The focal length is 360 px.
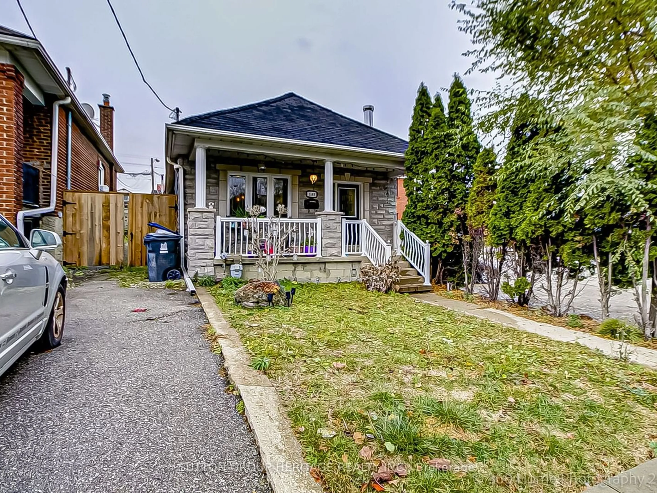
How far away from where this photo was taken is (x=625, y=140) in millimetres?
3989

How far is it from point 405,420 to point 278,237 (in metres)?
4.88

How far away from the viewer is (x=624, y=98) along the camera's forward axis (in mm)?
3994

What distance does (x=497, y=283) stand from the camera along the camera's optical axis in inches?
248

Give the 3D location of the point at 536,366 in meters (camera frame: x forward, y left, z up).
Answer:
(3.12, -1.82, -1.04)

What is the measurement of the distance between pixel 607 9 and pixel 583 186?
189 centimetres

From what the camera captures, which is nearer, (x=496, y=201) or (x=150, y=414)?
(x=150, y=414)

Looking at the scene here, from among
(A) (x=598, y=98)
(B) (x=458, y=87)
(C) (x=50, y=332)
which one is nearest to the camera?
(C) (x=50, y=332)

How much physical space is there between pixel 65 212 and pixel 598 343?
10.4 meters

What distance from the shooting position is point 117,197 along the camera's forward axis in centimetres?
894

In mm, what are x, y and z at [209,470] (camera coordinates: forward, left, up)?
(1724, 577, -1085)

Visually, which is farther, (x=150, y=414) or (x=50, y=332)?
(x=50, y=332)

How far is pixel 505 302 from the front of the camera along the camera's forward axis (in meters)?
6.14

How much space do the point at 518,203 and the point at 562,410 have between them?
12.9 feet

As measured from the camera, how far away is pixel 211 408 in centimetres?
232

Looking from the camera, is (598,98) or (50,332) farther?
(598,98)

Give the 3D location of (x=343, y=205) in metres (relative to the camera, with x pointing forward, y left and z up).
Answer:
(10.25, -0.42, 1.17)

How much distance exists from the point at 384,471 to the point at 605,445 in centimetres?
126

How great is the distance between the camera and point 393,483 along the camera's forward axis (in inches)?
63.1

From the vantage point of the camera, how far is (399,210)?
2023cm

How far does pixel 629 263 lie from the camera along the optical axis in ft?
13.6

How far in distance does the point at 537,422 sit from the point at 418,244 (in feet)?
19.8

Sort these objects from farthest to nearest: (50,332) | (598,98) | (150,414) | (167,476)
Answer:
1. (598,98)
2. (50,332)
3. (150,414)
4. (167,476)
